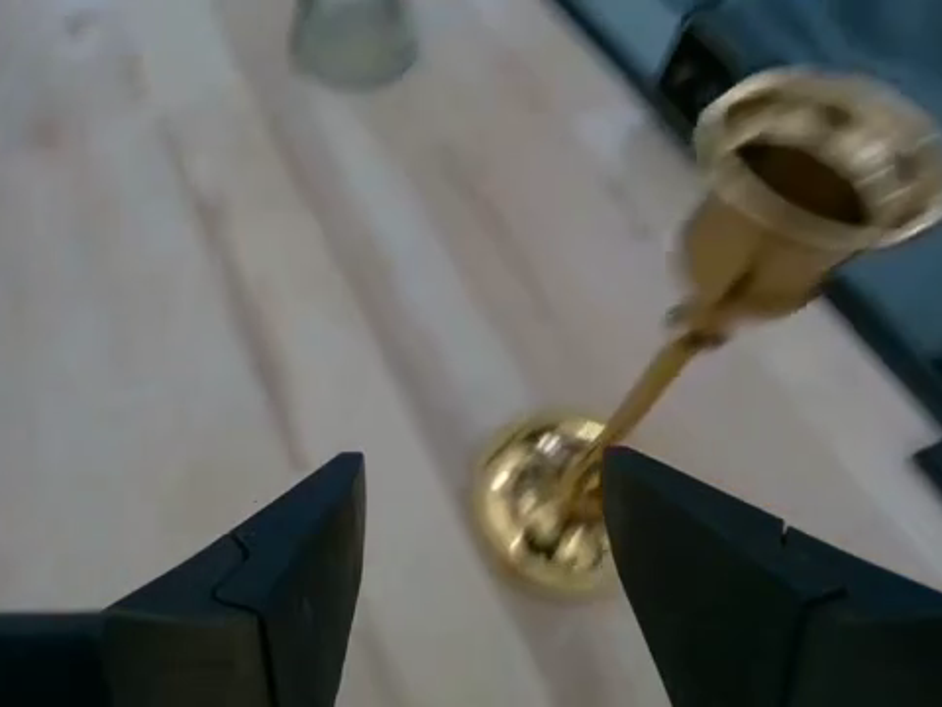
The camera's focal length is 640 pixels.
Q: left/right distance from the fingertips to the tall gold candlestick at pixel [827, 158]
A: 4.8 cm to the right
